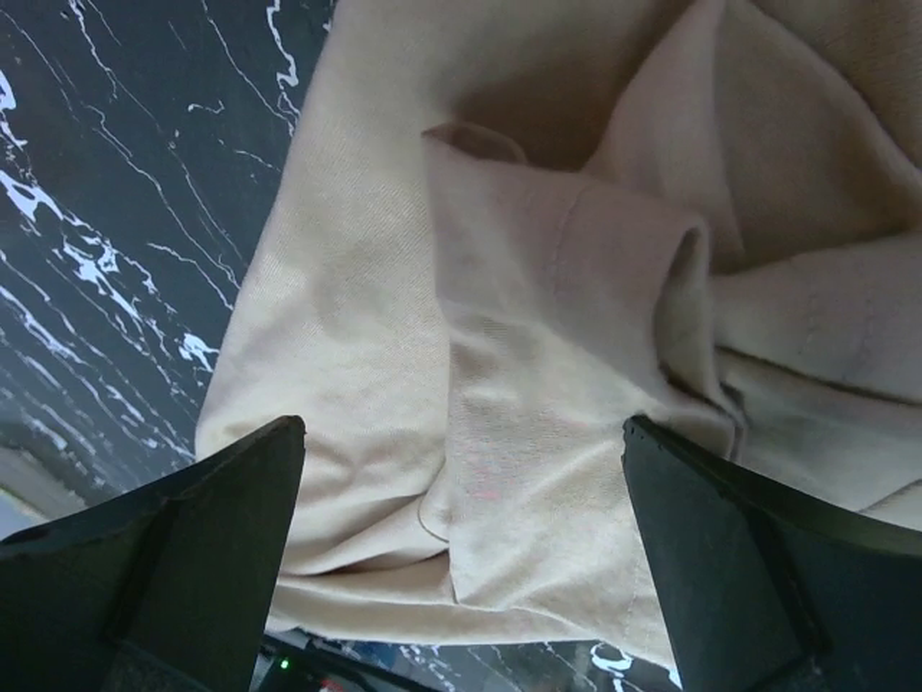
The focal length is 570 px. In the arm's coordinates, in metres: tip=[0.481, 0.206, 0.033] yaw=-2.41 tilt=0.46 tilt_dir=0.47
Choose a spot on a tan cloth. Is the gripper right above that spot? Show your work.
Tan cloth: pixel (696, 260)
Going straight down, the gripper lands at: (460, 425)
Offset right in the picture ≈ 0.044 m
Offset up in the picture ≈ 0.061 m
Picture right, in the arm's axes = (cos(yaw), sin(yaw)) = (cos(-2.41), sin(-2.41)) = (-0.744, -0.668)
Picture up, in the arm's axes = (-sin(yaw), cos(yaw)) = (0.668, -0.744)
Move = offset right × picture right + offset up × picture up = 0.044 × (-0.744, -0.668) + 0.061 × (0.668, -0.744) = (0.008, -0.075) m
Goal = tip + move = (0.481, 0.206) + (0.008, -0.075) = (0.489, 0.131) m
Length of the move = √(0.008² + (-0.075)²) = 0.075 m
Lined up (within 0.02 m)? 0.075 ≥ 0.02, so no
